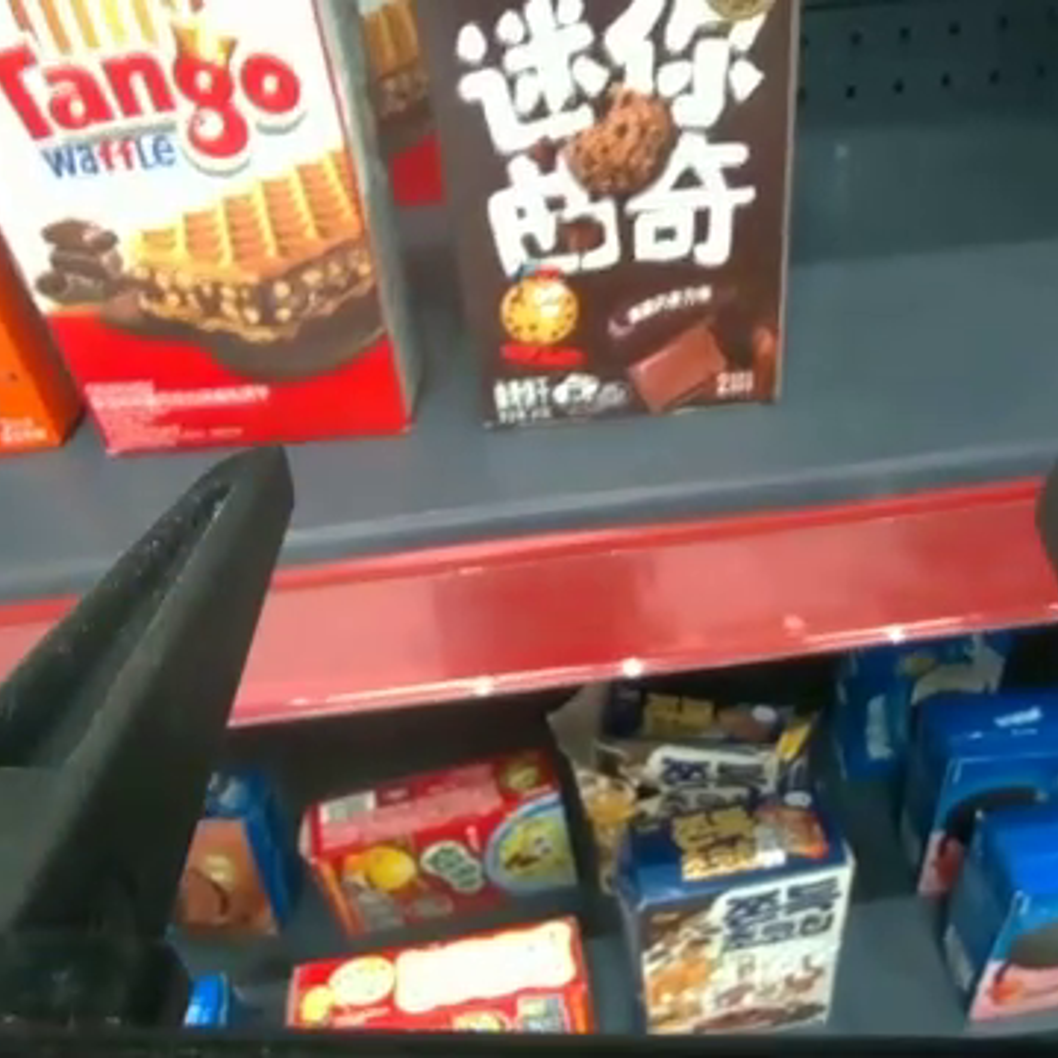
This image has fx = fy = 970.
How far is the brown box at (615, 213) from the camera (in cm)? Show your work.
Physical size ≈ 8.9 cm
Opposite edges: (454, 213), (786, 213)
Size in the image = 786 - 454 = 332 px
Distance from the camera = focal length × physical size / size in the image = 970 × 8.9 / 332 = 26.0 cm
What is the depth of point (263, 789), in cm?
56.0
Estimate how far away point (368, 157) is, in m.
0.261
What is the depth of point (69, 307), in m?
0.266
